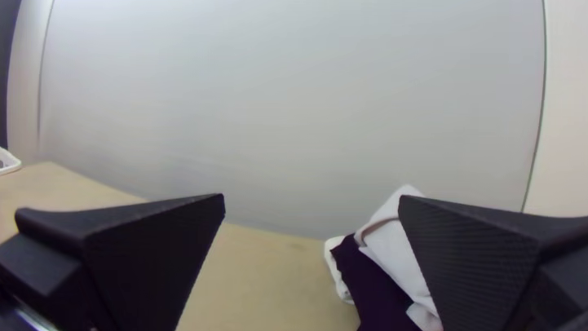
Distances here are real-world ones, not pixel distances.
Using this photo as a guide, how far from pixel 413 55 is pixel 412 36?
0.047 meters

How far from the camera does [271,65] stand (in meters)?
0.644

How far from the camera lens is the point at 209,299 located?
1.184 ft

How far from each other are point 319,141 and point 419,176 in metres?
0.262

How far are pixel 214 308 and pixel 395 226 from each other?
0.272m

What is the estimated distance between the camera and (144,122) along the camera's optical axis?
0.738m

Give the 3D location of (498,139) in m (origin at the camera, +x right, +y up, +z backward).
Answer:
(0.525, 0.050, -0.580)

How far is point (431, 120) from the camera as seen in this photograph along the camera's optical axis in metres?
0.605

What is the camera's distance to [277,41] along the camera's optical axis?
62.8 centimetres

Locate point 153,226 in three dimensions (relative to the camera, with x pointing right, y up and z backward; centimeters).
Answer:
(-3.7, -1.7, -6.6)

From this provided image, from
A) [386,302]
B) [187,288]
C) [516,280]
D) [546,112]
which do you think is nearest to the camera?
[516,280]

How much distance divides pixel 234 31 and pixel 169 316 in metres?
0.696

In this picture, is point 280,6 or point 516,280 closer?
point 516,280

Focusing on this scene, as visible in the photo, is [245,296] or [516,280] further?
[245,296]

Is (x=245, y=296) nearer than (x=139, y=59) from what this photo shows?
Yes

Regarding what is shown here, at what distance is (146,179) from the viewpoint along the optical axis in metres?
0.774

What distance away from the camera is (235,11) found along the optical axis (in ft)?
2.067

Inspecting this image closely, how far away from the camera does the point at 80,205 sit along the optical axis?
20.51 inches

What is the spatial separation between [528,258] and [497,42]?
75.4 cm

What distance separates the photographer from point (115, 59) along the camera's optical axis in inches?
28.40

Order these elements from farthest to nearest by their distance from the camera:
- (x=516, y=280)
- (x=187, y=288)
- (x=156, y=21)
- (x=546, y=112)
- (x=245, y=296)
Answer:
(x=156, y=21), (x=546, y=112), (x=245, y=296), (x=187, y=288), (x=516, y=280)

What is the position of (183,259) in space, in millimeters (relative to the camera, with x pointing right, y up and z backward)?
(-35, -30, -80)

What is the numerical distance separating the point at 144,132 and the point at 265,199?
410 mm
